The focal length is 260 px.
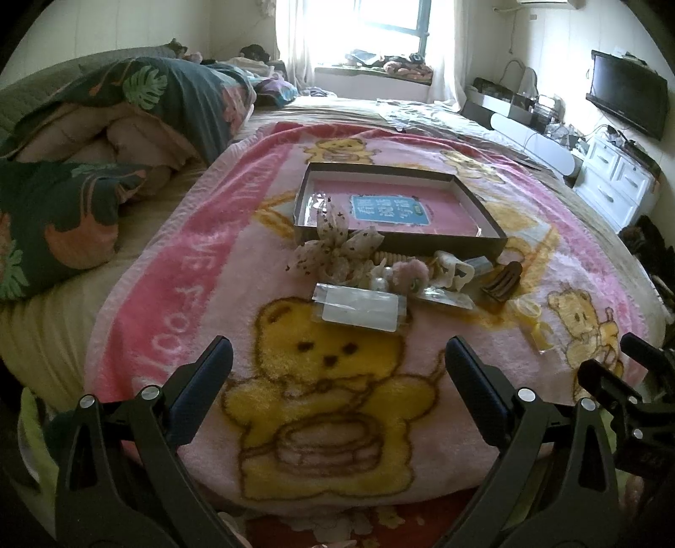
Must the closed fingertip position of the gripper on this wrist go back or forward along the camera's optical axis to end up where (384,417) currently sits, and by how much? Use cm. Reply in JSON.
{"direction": "forward", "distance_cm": 5.5}

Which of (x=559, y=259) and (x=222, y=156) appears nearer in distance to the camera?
(x=559, y=259)

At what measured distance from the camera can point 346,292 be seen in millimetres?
252

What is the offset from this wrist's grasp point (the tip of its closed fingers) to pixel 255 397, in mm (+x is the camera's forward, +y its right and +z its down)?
(59, -68, 72)

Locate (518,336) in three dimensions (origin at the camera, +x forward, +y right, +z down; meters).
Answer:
(0.235, 0.206, 0.077)

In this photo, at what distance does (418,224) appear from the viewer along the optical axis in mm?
389

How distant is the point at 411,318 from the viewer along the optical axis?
25.0cm

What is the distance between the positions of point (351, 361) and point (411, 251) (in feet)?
0.564

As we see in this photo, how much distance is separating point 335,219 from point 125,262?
1.111ft

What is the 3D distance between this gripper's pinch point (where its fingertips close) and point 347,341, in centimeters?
10.8

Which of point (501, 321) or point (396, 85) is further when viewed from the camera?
point (396, 85)

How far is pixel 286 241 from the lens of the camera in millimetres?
345

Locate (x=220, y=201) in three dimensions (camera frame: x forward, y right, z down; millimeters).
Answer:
(422, -209, -121)

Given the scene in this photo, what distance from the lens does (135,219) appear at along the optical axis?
39.3cm

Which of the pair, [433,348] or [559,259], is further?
[559,259]

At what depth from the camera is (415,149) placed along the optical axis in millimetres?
682

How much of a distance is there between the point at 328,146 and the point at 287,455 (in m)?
0.677

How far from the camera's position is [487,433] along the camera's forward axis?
0.064m

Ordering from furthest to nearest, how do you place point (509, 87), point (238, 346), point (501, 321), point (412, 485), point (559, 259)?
1. point (509, 87)
2. point (559, 259)
3. point (501, 321)
4. point (238, 346)
5. point (412, 485)

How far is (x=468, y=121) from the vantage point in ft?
4.496

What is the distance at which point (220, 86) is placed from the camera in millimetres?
453

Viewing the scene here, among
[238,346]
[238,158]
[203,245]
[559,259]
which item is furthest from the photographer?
[238,158]

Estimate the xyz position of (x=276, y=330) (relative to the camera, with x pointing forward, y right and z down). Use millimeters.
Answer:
(236, -57, 58)

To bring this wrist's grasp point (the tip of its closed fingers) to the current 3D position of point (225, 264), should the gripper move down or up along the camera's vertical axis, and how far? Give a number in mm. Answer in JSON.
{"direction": "up", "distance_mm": 40}

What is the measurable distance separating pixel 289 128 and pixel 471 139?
0.721 meters

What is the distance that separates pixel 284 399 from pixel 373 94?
119.32 inches

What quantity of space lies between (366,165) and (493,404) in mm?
477
